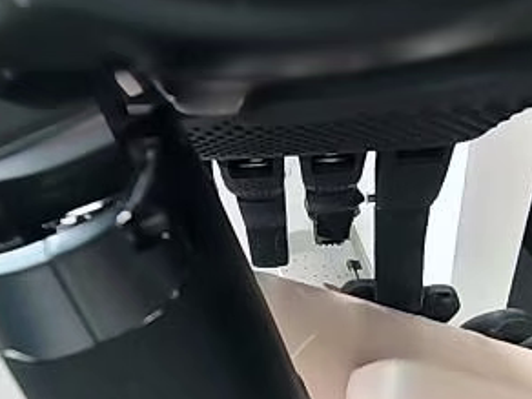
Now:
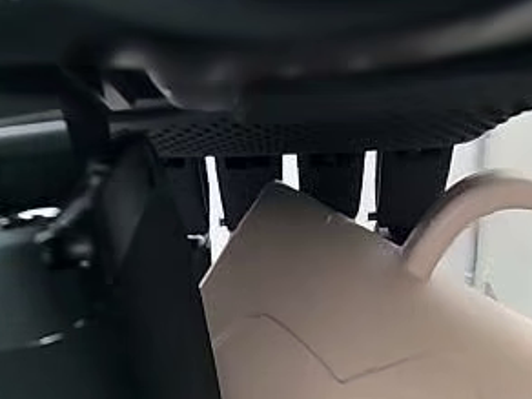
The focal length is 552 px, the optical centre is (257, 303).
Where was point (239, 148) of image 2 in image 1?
on the gripper
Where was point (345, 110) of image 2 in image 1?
on the gripper
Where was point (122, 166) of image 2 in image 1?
on the gripper
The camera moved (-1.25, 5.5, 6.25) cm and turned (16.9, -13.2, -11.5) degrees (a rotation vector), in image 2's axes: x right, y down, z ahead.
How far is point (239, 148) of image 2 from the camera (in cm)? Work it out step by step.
Same point in image 1: it moves with the camera, so can't triangulate
Estimated depth: about 8.3 cm
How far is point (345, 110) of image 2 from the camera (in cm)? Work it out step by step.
Same point in image 1: it moves with the camera, so can't triangulate
Estimated depth: about 6.5 cm
